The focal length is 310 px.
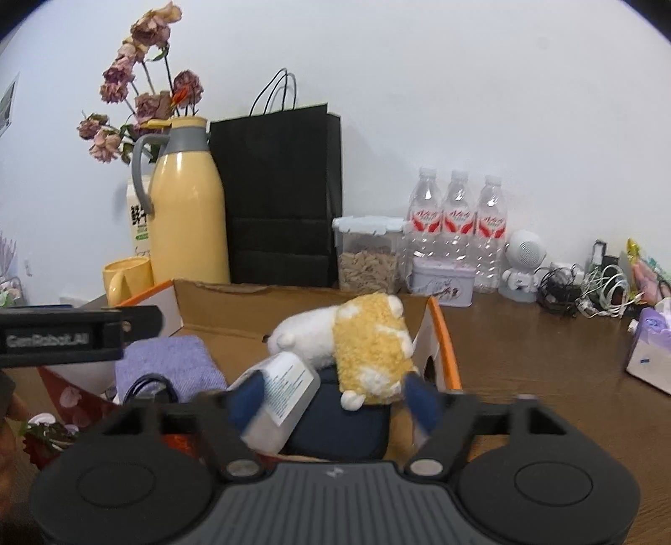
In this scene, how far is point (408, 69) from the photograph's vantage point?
0.468 metres

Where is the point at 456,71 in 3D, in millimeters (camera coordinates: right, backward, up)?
(233, -446, 449)

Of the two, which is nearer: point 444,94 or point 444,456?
point 444,456

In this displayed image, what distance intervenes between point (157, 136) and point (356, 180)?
37.5 cm

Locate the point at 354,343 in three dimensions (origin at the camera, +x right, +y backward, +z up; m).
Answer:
(0.012, -0.212, -0.028)

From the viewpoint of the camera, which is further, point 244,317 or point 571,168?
point 571,168

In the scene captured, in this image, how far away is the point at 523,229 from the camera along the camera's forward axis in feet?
1.735

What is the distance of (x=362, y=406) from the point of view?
21.1cm

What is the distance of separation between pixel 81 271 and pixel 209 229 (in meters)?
0.844

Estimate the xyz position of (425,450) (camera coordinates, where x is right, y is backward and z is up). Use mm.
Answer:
(20, -63, -34)

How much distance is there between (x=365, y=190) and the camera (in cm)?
57.9

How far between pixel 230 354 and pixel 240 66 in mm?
623

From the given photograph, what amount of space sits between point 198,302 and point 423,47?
613 millimetres

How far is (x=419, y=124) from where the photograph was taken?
0.508m

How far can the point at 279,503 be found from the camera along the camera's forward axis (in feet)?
0.153

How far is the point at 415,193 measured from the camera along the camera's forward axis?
541mm

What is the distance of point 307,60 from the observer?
1.633ft

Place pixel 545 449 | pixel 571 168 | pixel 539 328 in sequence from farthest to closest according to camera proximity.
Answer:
pixel 571 168 → pixel 539 328 → pixel 545 449

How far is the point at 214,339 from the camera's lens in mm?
362

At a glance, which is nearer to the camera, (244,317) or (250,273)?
(244,317)

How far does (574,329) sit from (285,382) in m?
0.462

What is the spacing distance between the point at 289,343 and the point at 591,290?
588mm

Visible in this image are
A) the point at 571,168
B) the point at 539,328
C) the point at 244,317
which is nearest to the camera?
the point at 244,317
